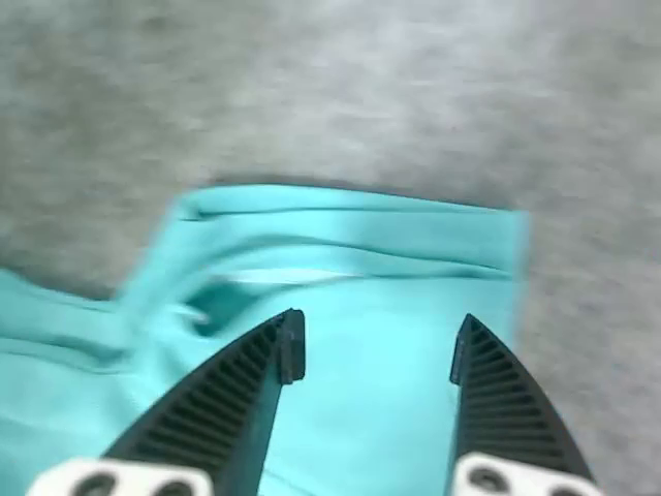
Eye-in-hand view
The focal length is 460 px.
Which is at a greater distance from the camera, the spot at pixel (115, 193) or the spot at pixel (531, 377)?
Answer: spot at pixel (115, 193)
Determine whether the spot at pixel (379, 245) is positioned farther from the camera than the spot at pixel (346, 478). Answer yes or no.
Answer: no
What's the z-distance of the spot at pixel (40, 445) from the camera (inches)? Just the number.
Answer: 7
The spot at pixel (580, 193): more than 2.8 inches from the lens or not? Answer yes or no.
Answer: yes
Give an estimate of the distance between the spot at pixel (115, 193) and the spot at pixel (531, 377). (Unit: inches) Just the number.
Answer: 5
I'd like to know the distance between the spot at pixel (580, 193) and the spot at pixel (40, 445). (Unit: inches) Just the number.
Answer: 8
is the spot at pixel (235, 132) closer than 8 inches to the camera
Answer yes or no.
Answer: yes
